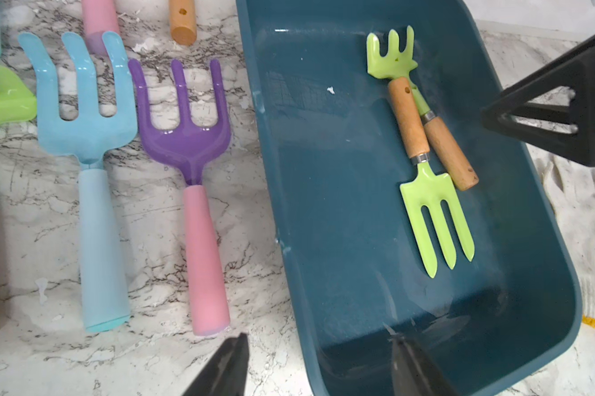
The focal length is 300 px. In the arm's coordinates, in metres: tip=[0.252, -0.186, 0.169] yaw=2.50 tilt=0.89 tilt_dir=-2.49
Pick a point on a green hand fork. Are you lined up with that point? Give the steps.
Green hand fork: at (429, 190)
Where the gripper would land if lowered straight down: (253, 322)
Gap right in the image ≈ 0.169 m
Gap up in the image ≈ 0.115 m
Image right, in the arm's axes = (cos(yaw), sin(yaw)) = (cos(2.50), sin(2.50)) = (-0.801, 0.598)
Image up, in the arm's axes = (-sin(yaw), cos(yaw)) = (-0.598, -0.801)
Move = gap right × image right + gap up × image up = 0.169 × (-0.801, 0.598) + 0.115 × (-0.598, -0.801) = (-0.204, 0.009) m
New position = tip + move = (0.252, -0.186) + (-0.204, 0.009) = (0.048, -0.177) m
Distance to move = √((-0.204)² + 0.009²) = 0.204 m
Lined up (within 0.02 m)? 0.204 ≥ 0.02, so no
